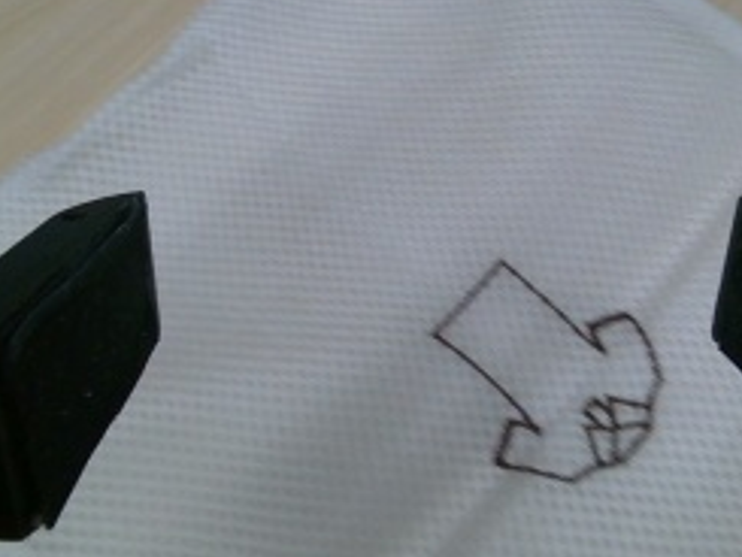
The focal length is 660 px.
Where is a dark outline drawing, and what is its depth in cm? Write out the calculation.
Pixel: (601, 404)
Opposite edges: (502, 258), (604, 467)
Size in pixels = √((604 - 502)² + (467 - 258)²) = 233 px
Physical size ≈ 6.9 cm
Depth = focal length × physical size / size in pixels = 660 × 6.9 / 233 = 19.5 cm
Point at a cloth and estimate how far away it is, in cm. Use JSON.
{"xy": [446, 137], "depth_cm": 23.4}
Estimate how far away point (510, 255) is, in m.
0.216
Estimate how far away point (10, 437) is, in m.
0.065
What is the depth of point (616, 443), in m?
0.192
